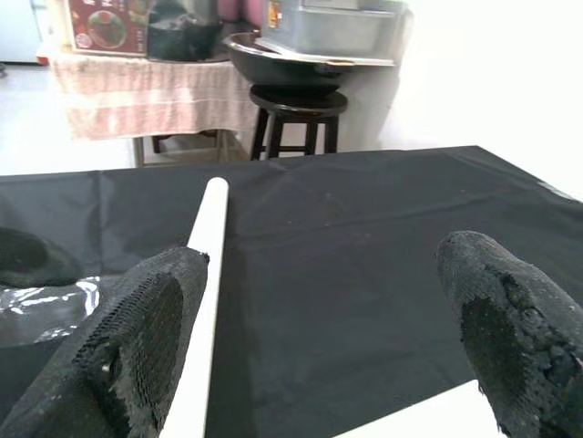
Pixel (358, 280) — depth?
0.37m.
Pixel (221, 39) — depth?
1.05m.
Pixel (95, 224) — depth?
0.40m.
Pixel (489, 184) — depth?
0.60m.
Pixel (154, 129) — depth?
1.06m.
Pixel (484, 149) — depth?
0.69m.
